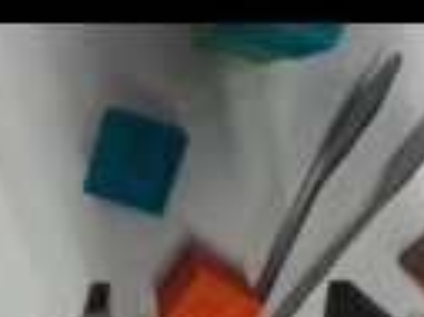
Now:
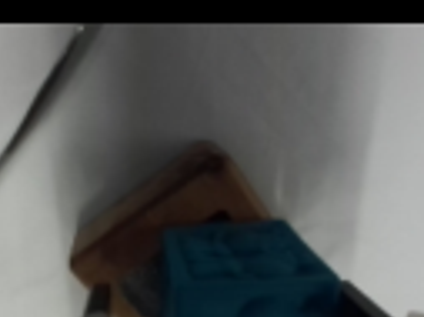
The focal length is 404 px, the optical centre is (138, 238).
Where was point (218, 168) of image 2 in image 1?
out of view
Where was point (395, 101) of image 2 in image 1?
out of view
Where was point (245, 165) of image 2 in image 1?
out of view
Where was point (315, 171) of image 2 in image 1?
out of view
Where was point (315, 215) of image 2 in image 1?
out of view
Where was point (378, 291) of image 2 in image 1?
out of view
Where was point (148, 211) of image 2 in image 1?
out of view
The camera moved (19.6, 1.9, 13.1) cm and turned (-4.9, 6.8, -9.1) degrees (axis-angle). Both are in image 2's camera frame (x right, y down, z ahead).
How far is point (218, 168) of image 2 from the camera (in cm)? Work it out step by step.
Same point in image 1: out of view, so can't triangulate
Depth by eye ≈ 16.3 cm
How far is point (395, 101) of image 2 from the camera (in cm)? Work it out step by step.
Same point in image 1: out of view, so can't triangulate
Depth by eye ≈ 19.4 cm
